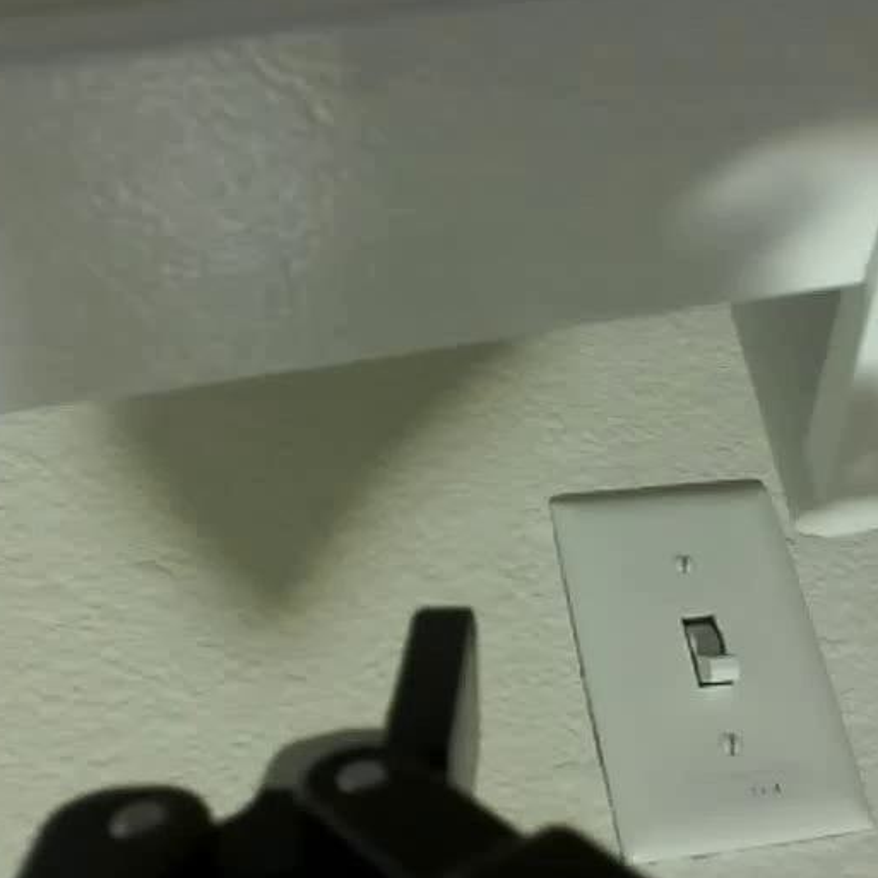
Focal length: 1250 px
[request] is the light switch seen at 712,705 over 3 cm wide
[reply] Yes
